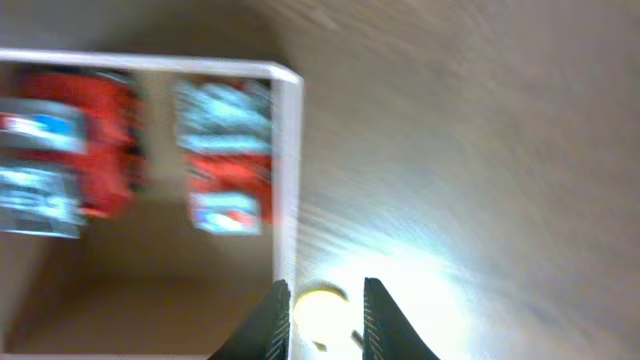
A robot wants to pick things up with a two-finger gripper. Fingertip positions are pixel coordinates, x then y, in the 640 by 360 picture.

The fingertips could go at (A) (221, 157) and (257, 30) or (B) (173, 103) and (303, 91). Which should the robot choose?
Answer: B

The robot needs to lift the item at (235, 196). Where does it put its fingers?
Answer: [[181, 147], [299, 142]]

